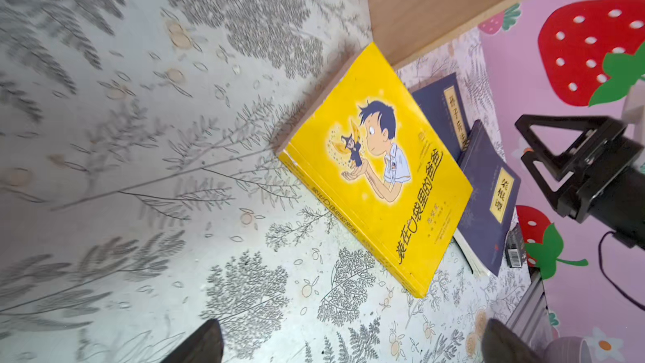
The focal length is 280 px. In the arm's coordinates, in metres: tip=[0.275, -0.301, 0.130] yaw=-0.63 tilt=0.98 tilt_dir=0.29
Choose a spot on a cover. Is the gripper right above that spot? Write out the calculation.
Cover: at (364, 149)
Where the gripper would land: (227, 300)
Error right in the image ≈ 0.103 m
Error up in the image ≈ 0.115 m
Image right, in the arm's axes = (cos(yaw), sin(yaw)) = (cos(-0.63), sin(-0.63)) = (0.808, -0.589)
Image up, in the arm's axes = (-sin(yaw), cos(yaw)) = (0.589, 0.808)
Move = error right × image right + error up × image up = 0.103 × (0.808, -0.589) + 0.115 × (0.589, 0.808) = (0.151, 0.032) m
New position = tip + move = (0.275, -0.301) + (0.151, 0.032) = (0.426, -0.269) m
Length of the move = √(0.151² + 0.032²) = 0.154 m
Lined up (within 0.02 m)? 0.154 ≥ 0.02, so no
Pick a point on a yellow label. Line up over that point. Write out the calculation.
Yellow label: at (503, 188)
Where the gripper would land: (227, 300)
Error right in the image ≈ 0.405 m
Error up in the image ≈ 0.121 m
Image right, in the arm's axes = (cos(yaw), sin(yaw)) = (cos(-0.63), sin(-0.63)) = (0.808, -0.589)
Image up, in the arm's axes = (-sin(yaw), cos(yaw)) = (0.589, 0.808)
Move = error right × image right + error up × image up = 0.405 × (0.808, -0.589) + 0.121 × (0.589, 0.808) = (0.399, -0.141) m
New position = tip + move = (0.275, -0.301) + (0.399, -0.141) = (0.674, -0.442) m
Length of the move = √(0.399² + (-0.141)²) = 0.423 m
Lined up before the move (within 0.02 m)? 0.423 ≥ 0.02, so no
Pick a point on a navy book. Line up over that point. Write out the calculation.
Navy book: at (484, 226)
Where the gripper would land: (227, 300)
Error right in the image ≈ 0.338 m
Error up in the image ≈ 0.061 m
Image right, in the arm's axes = (cos(yaw), sin(yaw)) = (cos(-0.63), sin(-0.63)) = (0.808, -0.589)
Image up, in the arm's axes = (-sin(yaw), cos(yaw)) = (0.589, 0.808)
Move = error right × image right + error up × image up = 0.338 × (0.808, -0.589) + 0.061 × (0.589, 0.808) = (0.309, -0.150) m
New position = tip + move = (0.275, -0.301) + (0.309, -0.150) = (0.584, -0.451) m
Length of the move = √(0.309² + (-0.150)²) = 0.343 m
Lined up before the move (within 0.02 m)? 0.343 ≥ 0.02, so no
